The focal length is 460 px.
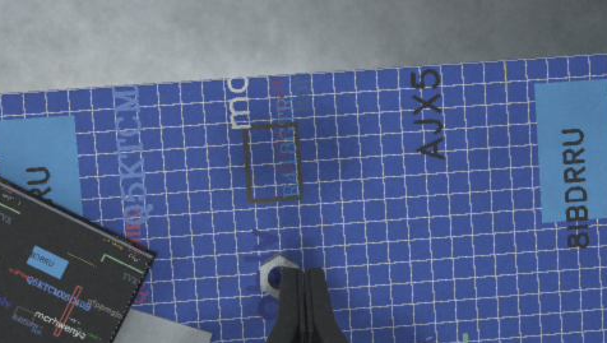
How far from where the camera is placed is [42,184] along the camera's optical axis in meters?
0.225

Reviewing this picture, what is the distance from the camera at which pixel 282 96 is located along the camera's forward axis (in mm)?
235

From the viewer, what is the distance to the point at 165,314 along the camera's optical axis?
0.230 m

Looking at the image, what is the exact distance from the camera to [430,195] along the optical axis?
24.1cm

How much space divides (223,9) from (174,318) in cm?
86.4

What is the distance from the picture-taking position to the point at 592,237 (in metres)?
0.248

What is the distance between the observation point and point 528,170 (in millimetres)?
245

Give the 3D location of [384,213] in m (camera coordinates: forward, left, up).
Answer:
(0.239, -0.041, -0.022)

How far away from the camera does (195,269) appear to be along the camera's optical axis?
0.759 feet

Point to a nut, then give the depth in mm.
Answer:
[267,268], 224 mm

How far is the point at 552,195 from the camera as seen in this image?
0.808 ft

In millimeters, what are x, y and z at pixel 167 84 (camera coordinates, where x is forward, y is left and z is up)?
(230, 69, 44)
